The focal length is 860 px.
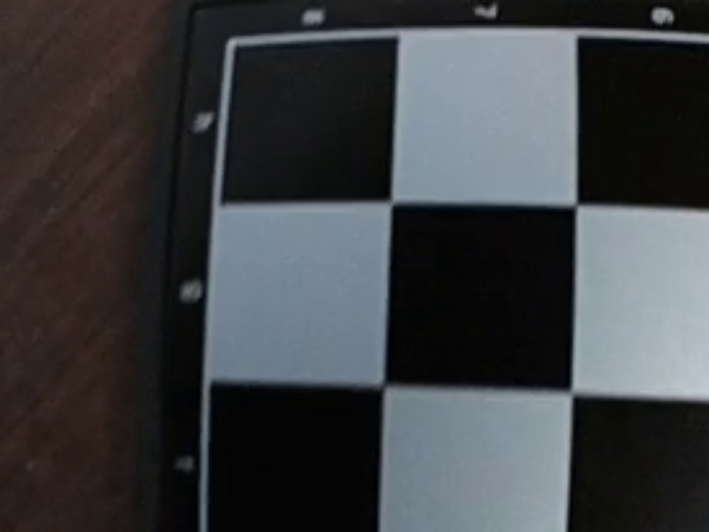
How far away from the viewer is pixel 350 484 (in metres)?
0.144

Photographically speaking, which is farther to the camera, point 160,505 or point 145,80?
point 145,80

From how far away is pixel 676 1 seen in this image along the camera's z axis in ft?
0.474

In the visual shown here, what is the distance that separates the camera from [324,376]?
0.148 meters

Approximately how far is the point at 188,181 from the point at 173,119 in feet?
0.041

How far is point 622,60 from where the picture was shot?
0.145 meters

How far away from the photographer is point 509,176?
14.6 cm

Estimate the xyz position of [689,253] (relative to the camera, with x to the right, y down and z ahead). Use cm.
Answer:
(5.6, -0.3, 13.7)

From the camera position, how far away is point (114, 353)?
175 mm

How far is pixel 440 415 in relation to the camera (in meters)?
0.142

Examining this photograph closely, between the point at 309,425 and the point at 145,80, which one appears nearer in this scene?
the point at 309,425

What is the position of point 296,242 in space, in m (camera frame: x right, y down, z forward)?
(-0.010, -0.004, 0.152)

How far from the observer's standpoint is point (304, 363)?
14.9 centimetres

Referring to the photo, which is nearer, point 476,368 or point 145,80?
point 476,368

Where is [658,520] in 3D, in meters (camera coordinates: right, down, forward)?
(0.050, 0.041, 0.132)

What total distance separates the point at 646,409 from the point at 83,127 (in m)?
0.130

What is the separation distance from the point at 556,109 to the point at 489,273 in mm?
31

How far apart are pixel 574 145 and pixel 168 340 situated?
0.079 m

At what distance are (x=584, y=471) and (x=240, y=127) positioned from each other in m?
0.086

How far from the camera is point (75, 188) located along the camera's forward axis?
183 millimetres

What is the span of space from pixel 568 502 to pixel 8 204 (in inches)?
5.33
